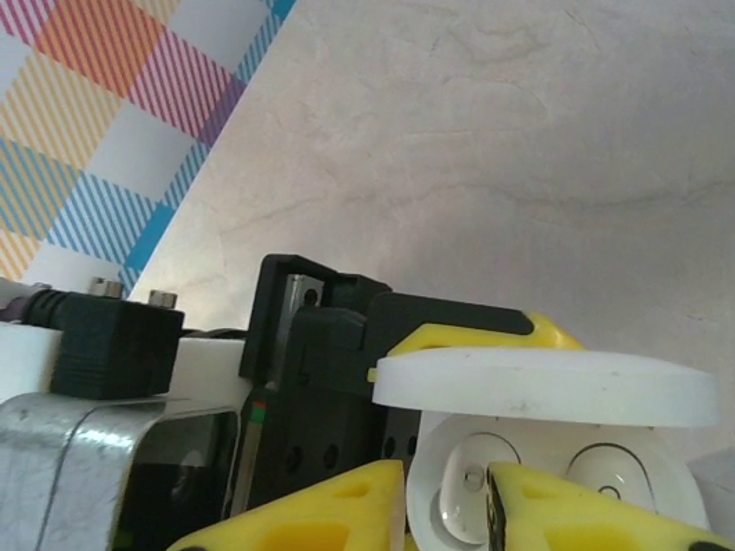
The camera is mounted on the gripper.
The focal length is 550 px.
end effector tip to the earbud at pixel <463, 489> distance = 1 inch
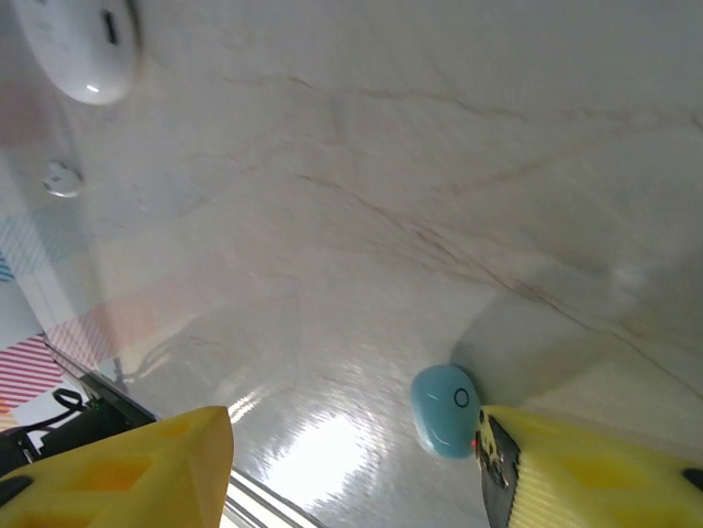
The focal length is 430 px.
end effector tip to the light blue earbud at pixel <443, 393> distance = 1 inch
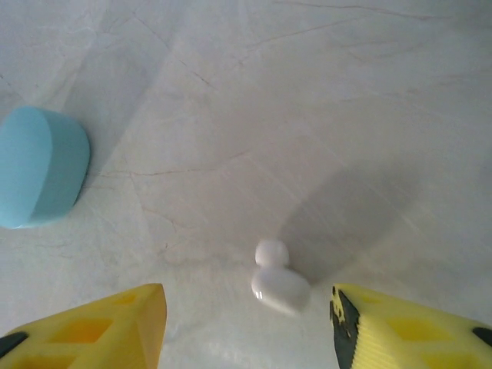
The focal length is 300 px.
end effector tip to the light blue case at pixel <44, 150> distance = 4 inches
